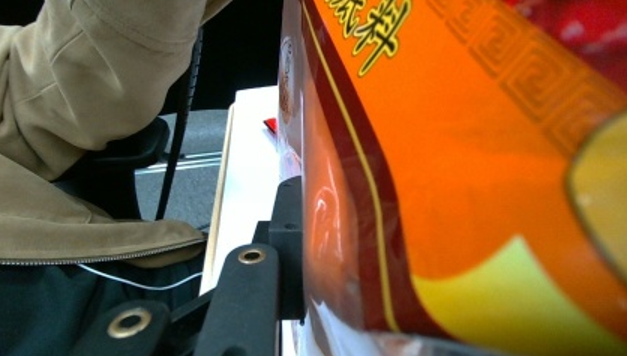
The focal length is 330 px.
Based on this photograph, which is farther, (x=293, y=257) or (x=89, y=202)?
(x=89, y=202)

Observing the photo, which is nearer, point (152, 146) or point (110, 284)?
point (110, 284)

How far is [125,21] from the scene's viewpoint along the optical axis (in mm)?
239

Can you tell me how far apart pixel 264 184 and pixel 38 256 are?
206mm

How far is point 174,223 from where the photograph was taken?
1.228 ft

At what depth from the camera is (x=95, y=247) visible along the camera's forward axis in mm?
302

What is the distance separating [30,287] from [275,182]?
22.5cm

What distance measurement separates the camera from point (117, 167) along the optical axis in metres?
0.375

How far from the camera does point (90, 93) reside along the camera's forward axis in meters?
0.286

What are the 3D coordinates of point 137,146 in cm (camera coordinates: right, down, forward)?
(-20.6, -3.7, 38.0)

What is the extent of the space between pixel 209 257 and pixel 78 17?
209mm

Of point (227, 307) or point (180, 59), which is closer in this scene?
point (227, 307)

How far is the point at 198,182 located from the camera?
126.3 cm

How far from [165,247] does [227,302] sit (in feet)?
1.002

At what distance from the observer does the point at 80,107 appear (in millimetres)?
292

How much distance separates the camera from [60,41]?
0.257 metres

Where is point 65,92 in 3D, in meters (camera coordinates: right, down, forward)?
(-0.215, -0.074, 0.280)

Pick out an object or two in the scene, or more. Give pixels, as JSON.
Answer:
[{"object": "bag", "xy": [459, 185]}]
